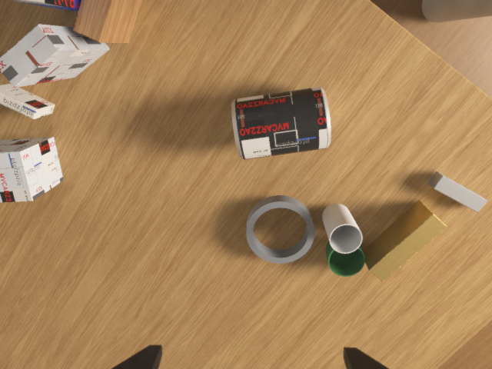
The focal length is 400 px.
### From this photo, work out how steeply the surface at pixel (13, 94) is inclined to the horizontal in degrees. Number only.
89

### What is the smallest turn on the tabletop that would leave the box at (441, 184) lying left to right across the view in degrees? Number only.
28

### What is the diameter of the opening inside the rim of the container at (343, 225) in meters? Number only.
0.038

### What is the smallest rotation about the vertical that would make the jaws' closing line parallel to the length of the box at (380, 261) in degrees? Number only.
49

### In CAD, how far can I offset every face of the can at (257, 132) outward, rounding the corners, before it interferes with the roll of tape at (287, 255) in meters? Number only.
0.069

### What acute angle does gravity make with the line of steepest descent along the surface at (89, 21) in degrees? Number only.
90

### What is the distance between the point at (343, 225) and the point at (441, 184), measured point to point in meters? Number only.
0.137

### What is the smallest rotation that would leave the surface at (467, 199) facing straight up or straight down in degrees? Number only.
0

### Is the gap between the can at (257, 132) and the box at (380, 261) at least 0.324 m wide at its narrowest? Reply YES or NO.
NO.

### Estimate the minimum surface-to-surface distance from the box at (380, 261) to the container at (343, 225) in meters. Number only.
0.046

